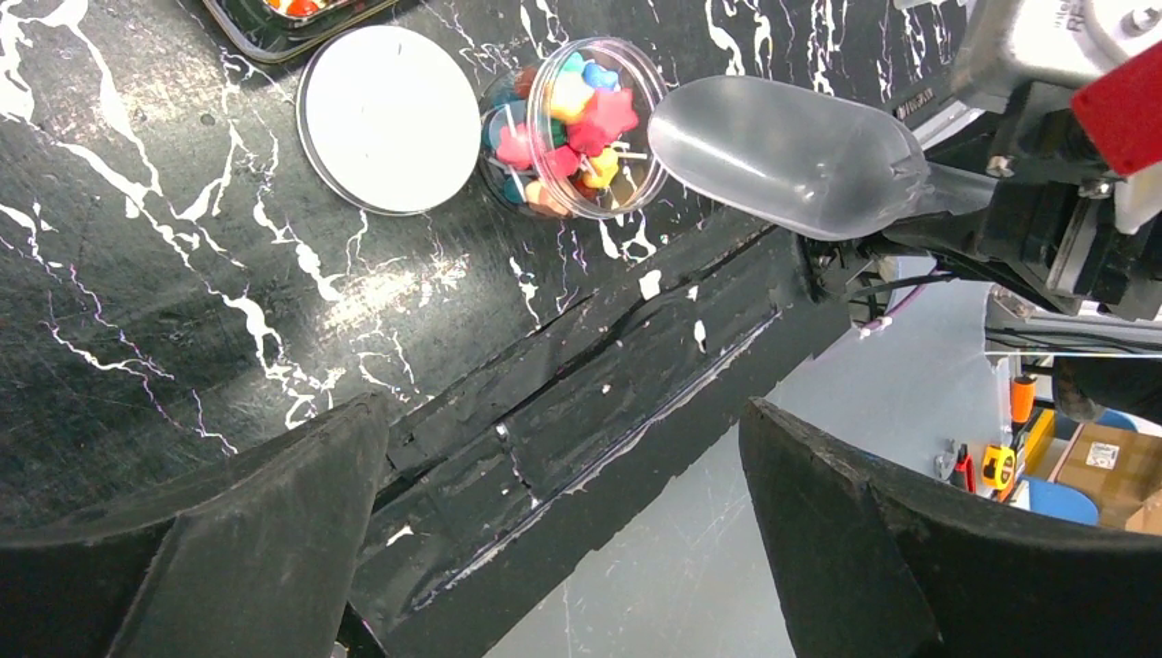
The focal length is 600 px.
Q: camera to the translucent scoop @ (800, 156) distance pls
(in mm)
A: 257 millimeters from the camera.
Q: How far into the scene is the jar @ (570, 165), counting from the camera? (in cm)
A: 29.3 centimeters, roughly.
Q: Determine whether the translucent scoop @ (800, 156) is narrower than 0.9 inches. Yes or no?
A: no
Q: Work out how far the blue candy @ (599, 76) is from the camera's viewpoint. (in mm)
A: Somewhere near 287 millimeters.
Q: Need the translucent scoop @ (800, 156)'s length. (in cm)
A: close to 12.2 centimeters
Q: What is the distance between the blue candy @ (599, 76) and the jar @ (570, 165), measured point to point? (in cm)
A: approx 4.5 centimeters
